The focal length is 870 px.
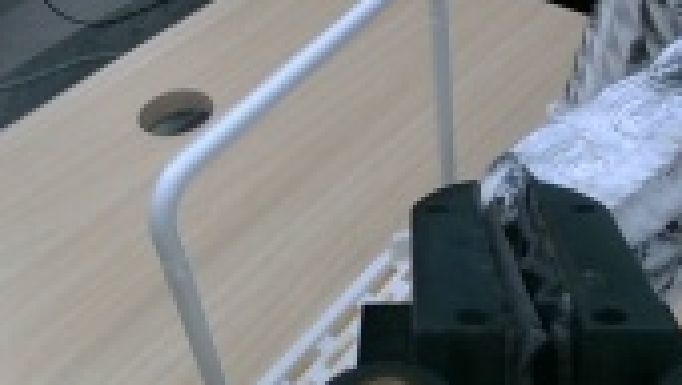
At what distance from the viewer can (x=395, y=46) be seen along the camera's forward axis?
2.042 ft

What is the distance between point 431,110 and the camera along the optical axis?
56.5cm

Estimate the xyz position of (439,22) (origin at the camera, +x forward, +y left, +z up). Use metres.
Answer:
(0.327, -0.038, 0.064)

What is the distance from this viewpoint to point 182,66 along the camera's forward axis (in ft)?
2.070

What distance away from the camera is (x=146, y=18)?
1866 millimetres

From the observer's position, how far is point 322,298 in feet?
1.515

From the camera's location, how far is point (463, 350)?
0.077 metres

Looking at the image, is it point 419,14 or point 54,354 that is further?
point 419,14

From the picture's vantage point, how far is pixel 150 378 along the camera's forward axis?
438 mm

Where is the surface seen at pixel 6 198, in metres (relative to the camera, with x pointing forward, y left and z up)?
(0.548, 0.200, -0.004)

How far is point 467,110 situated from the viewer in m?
0.562

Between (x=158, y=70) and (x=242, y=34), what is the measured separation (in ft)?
0.223

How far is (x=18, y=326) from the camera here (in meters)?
0.472

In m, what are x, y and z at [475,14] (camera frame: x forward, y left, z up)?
(0.640, -0.101, 0.133)

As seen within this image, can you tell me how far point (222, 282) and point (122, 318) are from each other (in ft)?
0.177

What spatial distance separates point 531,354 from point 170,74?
1.874 ft

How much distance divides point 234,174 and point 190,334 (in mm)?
246

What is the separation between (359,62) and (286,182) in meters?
0.126

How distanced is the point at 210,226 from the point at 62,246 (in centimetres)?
8.3
